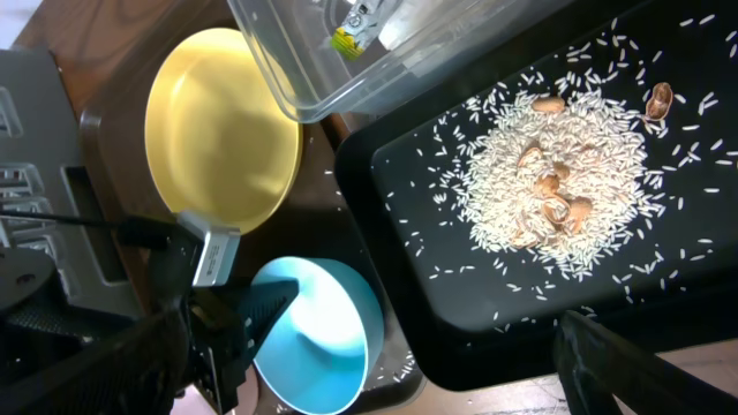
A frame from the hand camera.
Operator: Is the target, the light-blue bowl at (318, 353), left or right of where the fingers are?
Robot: left
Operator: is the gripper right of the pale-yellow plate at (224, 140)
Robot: yes
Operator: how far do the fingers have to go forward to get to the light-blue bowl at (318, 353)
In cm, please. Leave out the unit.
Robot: 17
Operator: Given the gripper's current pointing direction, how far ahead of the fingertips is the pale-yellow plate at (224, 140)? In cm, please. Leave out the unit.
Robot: 27
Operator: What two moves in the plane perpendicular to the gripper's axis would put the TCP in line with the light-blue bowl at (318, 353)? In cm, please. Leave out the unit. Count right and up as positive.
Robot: -4, -18
